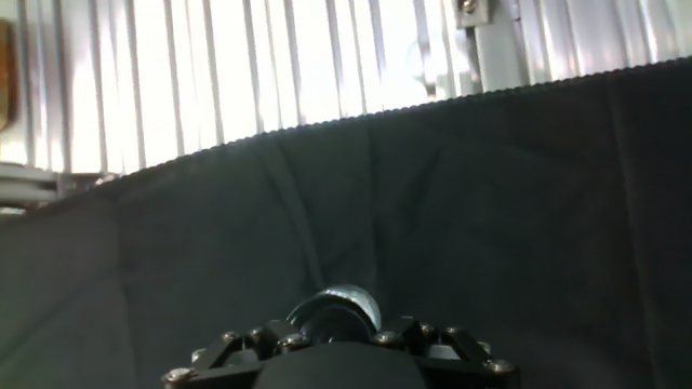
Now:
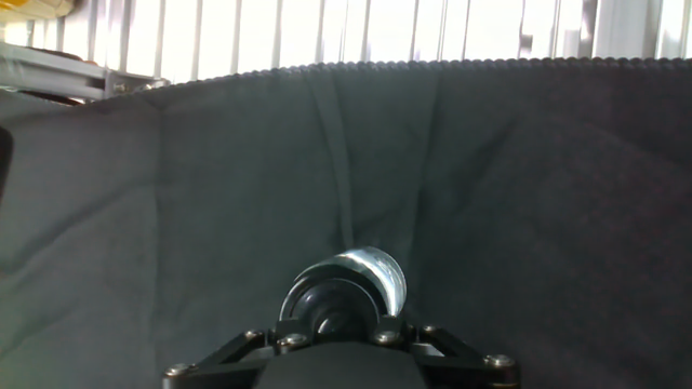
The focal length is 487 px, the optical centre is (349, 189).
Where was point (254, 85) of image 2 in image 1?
[203, 162]
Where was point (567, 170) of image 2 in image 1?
[487, 182]
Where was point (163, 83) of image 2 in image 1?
[113, 177]
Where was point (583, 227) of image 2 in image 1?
[511, 226]
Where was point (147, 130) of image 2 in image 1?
[101, 223]
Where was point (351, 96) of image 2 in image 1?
[297, 155]
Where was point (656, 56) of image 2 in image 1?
[531, 83]
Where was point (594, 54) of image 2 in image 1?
[484, 89]
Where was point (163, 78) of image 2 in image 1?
[112, 172]
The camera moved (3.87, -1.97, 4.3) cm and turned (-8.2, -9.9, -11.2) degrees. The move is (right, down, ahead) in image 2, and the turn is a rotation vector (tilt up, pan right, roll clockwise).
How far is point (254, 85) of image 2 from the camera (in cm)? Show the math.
Match in image 1: (203, 162)
Lens distortion: small
Corrected for the turn = (203, 162) rotated by (8.2, 9.9, 11.2) degrees = (303, 74)
Parallax in x = 303 - 254 = 49 px
Pixels from centre = 303 - 349 = -46 px
Depth = (focal length * move right - pixels from centre * move ahead) / parallax = (487 * 3.87 - (-46) * 4.3) / 49 = (1884.69 - (-197.8)) / 49 = 2082.49 / 49 = 42.5 cm
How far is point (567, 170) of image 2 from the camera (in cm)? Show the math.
Match in image 1: (487, 182)
Lens distortion: small
Corrected for the turn = (487, 182) rotated by (8.2, 9.9, 11.2) degrees = (591, 147)
Parallax in x = 591 - 567 = 24 px
Pixels from centre = 591 - 349 = 242 px
Depth = (focal length * move right - pixels from centre * move ahead) / parallax = (487 * 3.87 - 242 * 4.3) / 24 = (1884.69 - 1040.6) / 24 = 844.09 / 24 = 35.2 cm
